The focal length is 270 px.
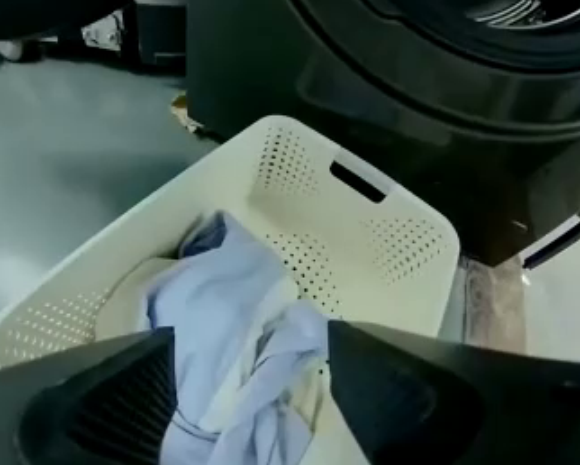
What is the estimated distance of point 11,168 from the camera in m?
0.31

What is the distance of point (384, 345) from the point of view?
0.248ft

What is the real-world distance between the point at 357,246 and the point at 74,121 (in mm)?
548

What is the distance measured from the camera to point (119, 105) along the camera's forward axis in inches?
17.20

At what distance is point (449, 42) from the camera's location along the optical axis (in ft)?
0.70

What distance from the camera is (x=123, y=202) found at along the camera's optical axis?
1.157ft

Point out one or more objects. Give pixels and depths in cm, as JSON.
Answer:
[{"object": "pale blue garment", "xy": [229, 327], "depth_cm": 22.9}, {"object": "laundry basket", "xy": [397, 251], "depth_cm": 33.1}]

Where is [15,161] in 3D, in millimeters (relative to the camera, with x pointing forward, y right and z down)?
(320, -477, -107)

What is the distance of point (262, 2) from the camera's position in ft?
0.75

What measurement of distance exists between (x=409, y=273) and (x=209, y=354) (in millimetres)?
239

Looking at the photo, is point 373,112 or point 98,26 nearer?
point 373,112

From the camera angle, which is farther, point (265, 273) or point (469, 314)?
point (469, 314)

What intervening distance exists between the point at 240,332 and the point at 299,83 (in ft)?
0.92

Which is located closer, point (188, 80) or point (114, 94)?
point (188, 80)

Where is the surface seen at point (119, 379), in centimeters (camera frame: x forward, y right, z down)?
(6.3, -4.5, 4.3)

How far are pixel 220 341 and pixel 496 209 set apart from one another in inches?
15.56

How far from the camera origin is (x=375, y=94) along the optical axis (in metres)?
0.28

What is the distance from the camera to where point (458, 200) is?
1.190 ft
